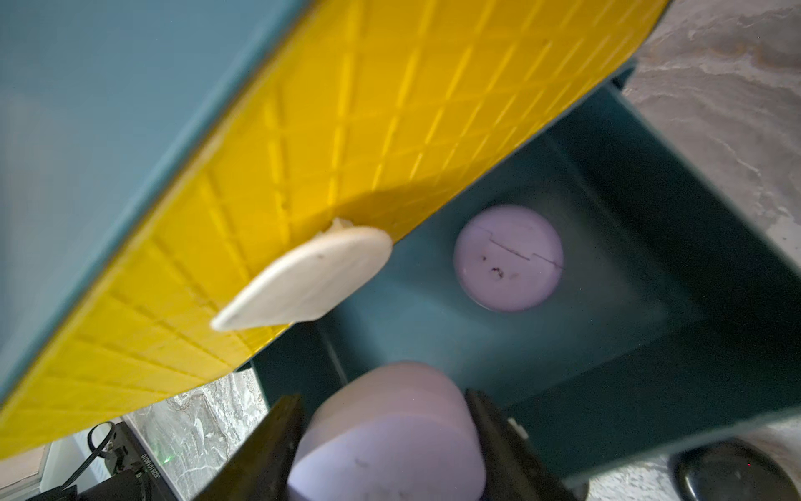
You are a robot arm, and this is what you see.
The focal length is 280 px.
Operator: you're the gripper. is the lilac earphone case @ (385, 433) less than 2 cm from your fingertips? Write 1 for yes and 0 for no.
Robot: 0
